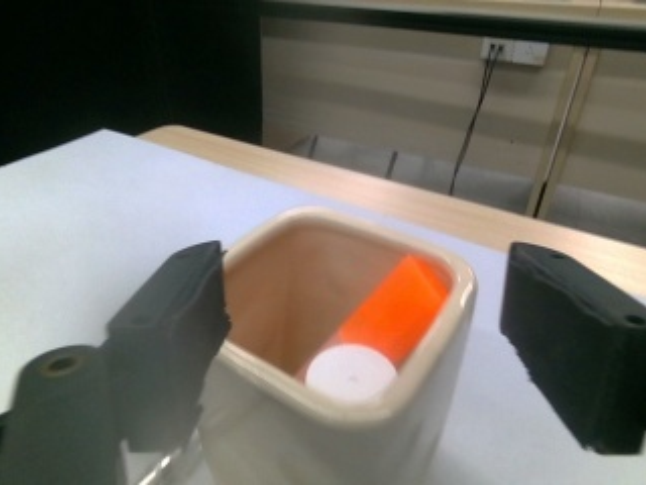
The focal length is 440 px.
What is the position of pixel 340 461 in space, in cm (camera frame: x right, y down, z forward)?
(0.4, 5.6, 11.1)

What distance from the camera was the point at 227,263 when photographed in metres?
0.155

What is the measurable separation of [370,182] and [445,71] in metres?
1.019

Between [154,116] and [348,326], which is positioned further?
[154,116]

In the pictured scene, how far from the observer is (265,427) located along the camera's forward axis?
12.2cm

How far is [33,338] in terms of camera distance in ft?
0.874

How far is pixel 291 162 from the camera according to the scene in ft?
1.714

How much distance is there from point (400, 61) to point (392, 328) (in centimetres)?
139.6

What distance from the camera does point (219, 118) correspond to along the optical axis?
118.2cm

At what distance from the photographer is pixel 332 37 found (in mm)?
1446

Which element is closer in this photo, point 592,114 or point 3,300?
point 3,300

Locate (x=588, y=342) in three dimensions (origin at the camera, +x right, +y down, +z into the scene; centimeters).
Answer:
(4.3, 1.6, 7.1)

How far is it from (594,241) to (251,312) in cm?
34.2

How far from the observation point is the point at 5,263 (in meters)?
0.329

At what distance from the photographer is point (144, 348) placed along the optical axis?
0.219 ft

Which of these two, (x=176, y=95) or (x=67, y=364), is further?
(x=176, y=95)

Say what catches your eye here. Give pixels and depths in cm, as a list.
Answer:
- marker (392, 306): 14.7 cm
- cup (342, 433): 10.2 cm

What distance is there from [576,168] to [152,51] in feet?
4.002
